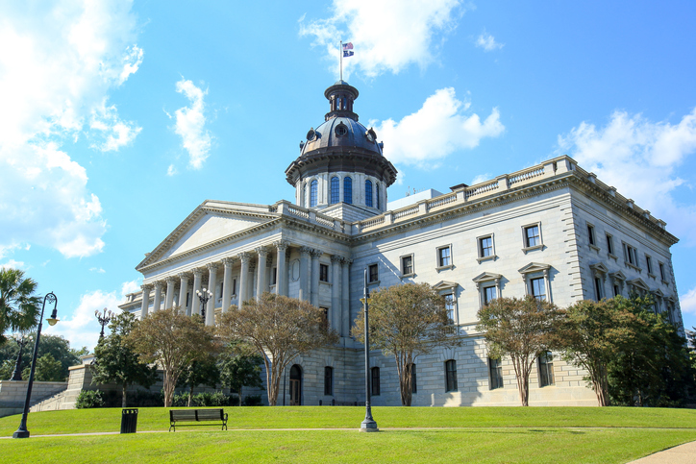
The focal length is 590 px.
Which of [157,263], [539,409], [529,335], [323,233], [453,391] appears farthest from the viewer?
[157,263]

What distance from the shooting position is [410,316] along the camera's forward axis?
36.2 m

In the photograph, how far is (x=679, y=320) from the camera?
4659 centimetres

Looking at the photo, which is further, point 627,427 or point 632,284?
point 632,284

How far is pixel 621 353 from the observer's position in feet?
101

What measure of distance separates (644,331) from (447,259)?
1519 centimetres

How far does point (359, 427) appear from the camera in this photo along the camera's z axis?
22359 millimetres

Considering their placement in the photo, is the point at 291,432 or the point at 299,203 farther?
the point at 299,203

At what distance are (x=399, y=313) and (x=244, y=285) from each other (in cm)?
1580

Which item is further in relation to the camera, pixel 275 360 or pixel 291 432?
pixel 275 360

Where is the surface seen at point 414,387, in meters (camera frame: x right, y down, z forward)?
(4.88, 11.37, 42.81)

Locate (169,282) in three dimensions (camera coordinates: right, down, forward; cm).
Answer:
(-1705, 487, 5609)

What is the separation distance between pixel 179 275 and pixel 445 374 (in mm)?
27290

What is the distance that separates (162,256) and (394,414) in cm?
3922

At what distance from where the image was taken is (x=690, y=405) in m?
34.7

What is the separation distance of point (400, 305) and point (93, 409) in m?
18.5

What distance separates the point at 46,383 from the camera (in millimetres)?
42062

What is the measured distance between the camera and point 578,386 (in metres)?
34.0

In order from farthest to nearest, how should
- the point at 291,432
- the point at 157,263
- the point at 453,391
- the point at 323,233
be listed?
the point at 157,263, the point at 323,233, the point at 453,391, the point at 291,432

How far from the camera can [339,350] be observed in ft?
152

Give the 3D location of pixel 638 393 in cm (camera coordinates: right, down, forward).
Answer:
(1642, 912, 3312)

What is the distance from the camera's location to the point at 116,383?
37750 mm

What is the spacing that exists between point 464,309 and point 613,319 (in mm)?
12217
